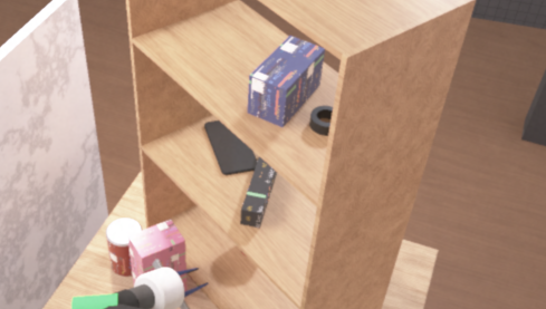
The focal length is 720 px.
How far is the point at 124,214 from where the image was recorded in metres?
1.66

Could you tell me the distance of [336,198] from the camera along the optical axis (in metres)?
1.02

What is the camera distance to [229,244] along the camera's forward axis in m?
1.60

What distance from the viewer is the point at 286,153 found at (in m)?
1.09

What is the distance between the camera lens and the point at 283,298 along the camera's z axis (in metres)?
1.50

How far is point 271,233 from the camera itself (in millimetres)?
1302

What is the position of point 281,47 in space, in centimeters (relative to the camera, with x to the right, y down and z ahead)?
(1.4, -16.9, 115.7)

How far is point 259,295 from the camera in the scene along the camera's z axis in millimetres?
1507

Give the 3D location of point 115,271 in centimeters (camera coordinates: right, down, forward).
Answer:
(-33.3, 24.8, 152.3)

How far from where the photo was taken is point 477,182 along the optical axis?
275.4 centimetres

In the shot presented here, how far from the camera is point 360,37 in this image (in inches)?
34.35

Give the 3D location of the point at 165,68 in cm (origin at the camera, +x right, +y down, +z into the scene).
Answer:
(-17.8, -14.2, 122.0)
